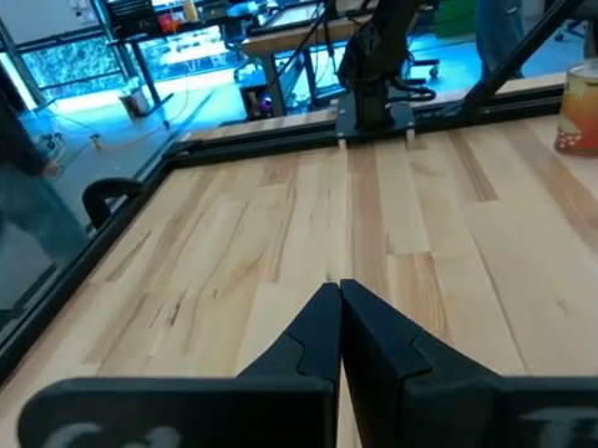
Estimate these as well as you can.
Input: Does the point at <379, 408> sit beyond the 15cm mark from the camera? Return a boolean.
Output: False
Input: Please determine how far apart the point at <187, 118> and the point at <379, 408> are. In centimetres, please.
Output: Best guess: 387.6cm.
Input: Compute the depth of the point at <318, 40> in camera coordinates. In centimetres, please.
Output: 180.2cm or so.
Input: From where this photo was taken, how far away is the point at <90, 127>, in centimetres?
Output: The point at <90, 127> sits about 409.7cm away.
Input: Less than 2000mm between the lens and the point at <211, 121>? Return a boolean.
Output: False
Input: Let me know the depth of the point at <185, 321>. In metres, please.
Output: Roughly 0.389m from the viewpoint.
